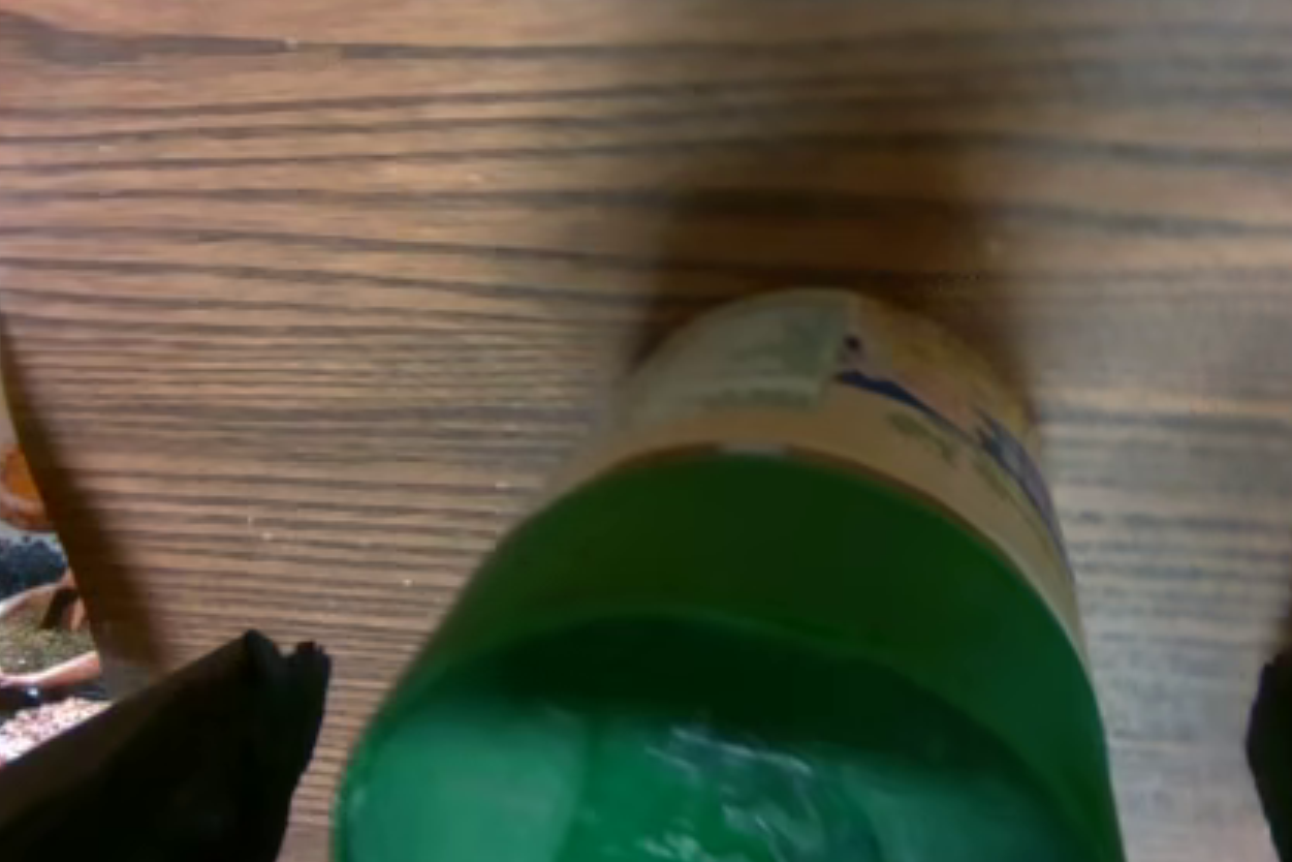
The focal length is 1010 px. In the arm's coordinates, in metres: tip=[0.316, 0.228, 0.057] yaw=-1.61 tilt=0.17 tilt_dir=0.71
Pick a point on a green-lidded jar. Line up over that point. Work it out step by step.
Green-lidded jar: pixel (742, 689)
Spot straight below the gripper: (834, 431)
Error right in the picture ≈ 0.000 m
Error up in the picture ≈ 0.018 m, ignoring height (the point only appears below the landing spot because of the viewpoint)
Picture right, in the arm's axes = (cos(yaw), sin(yaw)) = (cos(-1.61), sin(-1.61)) = (-0.039, -0.999)
Picture up, in the arm's axes = (-sin(yaw), cos(yaw)) = (0.999, -0.039)
Move = error right · picture right + error up · picture up = 0.000 · (-0.039, -0.999) + 0.018 · (0.999, -0.039) = (0.018, -0.001) m
New position = tip + move = (0.316, 0.228) + (0.018, -0.001) = (0.334, 0.227) m
Distance to move = √(0.018² + (-0.001)²) = 0.018 m
Lined up before moving (within 0.02 m)? 0.018 < 0.02, so yes
